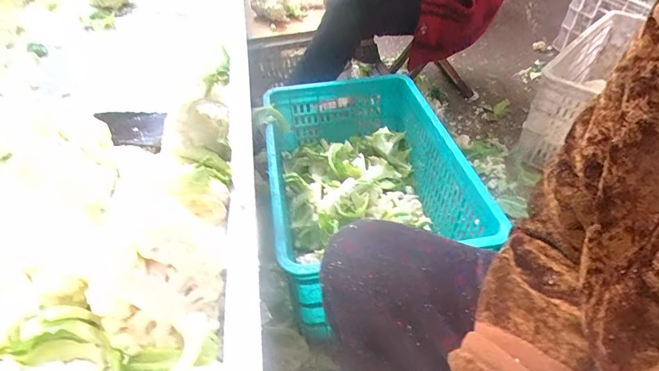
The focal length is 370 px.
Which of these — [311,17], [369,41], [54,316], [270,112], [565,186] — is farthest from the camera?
[369,41]

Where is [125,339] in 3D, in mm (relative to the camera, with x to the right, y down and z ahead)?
(-191, 144, 344)

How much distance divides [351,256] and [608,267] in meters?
0.196

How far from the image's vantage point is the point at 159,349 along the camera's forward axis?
0.341 meters

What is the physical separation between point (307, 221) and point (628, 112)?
0.665m

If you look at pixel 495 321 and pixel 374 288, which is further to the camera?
pixel 374 288

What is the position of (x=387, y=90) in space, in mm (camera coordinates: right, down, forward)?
(143, -236, 910)

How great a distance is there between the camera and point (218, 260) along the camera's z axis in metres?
0.378

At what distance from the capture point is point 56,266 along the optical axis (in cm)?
36.2

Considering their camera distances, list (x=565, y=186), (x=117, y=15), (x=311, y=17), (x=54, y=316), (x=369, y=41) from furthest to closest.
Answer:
1. (x=369, y=41)
2. (x=311, y=17)
3. (x=117, y=15)
4. (x=54, y=316)
5. (x=565, y=186)

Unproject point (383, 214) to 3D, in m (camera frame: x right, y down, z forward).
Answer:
(0.118, 0.064, 0.812)

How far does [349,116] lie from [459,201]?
379mm

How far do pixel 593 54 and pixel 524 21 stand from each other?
0.608 m

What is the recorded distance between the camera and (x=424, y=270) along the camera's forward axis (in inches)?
13.66

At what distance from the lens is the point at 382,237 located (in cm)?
36.4

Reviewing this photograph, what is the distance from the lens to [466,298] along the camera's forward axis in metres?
0.339

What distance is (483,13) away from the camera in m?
1.046

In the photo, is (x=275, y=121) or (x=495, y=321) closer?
(x=495, y=321)

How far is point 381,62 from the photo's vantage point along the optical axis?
1.479m

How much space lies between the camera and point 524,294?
0.985 feet

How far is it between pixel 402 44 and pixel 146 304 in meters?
1.503

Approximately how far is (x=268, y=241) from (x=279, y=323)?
23.2 centimetres

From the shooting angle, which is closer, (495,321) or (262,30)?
(495,321)
